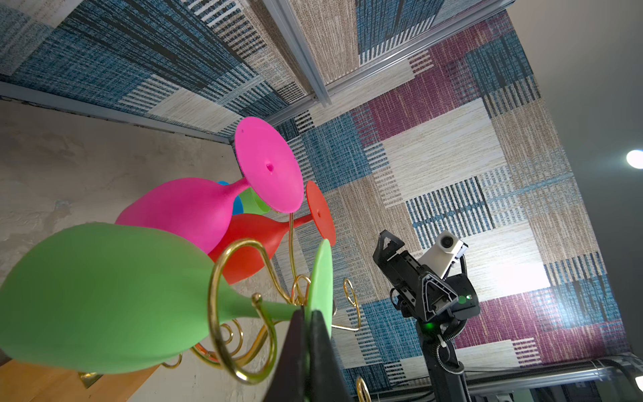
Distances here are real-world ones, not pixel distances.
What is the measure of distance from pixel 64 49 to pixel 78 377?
411 mm

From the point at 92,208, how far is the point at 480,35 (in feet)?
3.321

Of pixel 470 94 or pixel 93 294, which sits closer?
pixel 93 294

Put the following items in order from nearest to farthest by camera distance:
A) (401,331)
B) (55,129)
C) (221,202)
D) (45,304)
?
1. (45,304)
2. (221,202)
3. (55,129)
4. (401,331)

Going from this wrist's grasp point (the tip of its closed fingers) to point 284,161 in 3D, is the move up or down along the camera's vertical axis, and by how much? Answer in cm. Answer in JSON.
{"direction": "up", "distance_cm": 7.8}

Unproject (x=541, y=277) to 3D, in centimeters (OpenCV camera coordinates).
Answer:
(68.9, 23.0, 66.6)

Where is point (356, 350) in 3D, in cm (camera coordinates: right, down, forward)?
(17.7, 54.3, 83.5)

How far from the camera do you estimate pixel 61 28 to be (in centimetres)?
29.7

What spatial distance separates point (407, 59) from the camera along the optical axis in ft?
2.344

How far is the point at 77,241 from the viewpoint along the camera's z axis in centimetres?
11.8

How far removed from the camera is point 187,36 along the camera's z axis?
385mm

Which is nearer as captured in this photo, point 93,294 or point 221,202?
point 93,294

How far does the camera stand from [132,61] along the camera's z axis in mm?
389

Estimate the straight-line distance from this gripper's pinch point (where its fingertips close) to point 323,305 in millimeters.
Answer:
13

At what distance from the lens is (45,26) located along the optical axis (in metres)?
0.288

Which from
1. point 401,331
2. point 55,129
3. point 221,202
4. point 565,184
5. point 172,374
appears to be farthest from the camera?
point 401,331

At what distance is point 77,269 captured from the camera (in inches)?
4.31

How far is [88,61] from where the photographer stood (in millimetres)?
355

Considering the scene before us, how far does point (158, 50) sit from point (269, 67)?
0.239 meters

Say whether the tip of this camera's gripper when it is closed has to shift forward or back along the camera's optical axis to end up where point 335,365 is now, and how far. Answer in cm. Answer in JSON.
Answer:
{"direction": "back", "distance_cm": 3.0}

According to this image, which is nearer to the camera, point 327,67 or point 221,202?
point 221,202

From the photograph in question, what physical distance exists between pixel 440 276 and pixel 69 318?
0.471 metres

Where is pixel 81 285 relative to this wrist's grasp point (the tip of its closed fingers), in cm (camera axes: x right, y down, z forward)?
(-10.7, -1.0, 1.3)

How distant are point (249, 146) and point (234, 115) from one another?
62.0 cm

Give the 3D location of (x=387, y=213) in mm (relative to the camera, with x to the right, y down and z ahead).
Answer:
(268, 59, 765)

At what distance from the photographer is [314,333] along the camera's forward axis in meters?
0.076

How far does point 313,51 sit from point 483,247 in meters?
0.730
